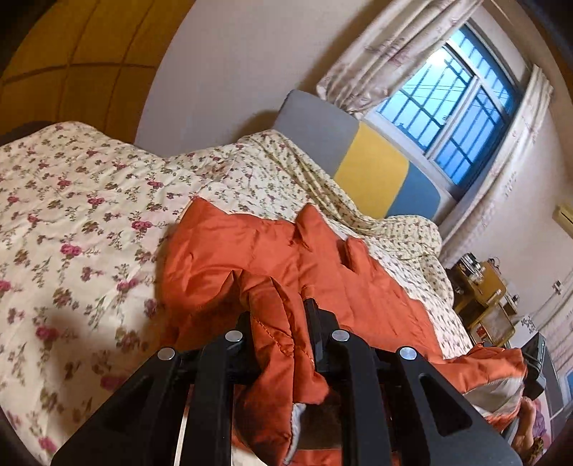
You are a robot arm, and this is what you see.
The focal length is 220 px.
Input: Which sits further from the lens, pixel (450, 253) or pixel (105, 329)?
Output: pixel (450, 253)
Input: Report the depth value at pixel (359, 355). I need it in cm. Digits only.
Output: 6.6
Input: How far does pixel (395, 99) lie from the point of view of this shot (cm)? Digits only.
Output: 125.1
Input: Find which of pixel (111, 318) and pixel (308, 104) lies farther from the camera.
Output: pixel (308, 104)
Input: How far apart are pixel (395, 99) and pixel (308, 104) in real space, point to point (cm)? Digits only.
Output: 85.2
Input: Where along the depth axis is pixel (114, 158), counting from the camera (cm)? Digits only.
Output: 33.1
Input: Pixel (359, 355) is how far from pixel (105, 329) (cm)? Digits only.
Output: 22.2
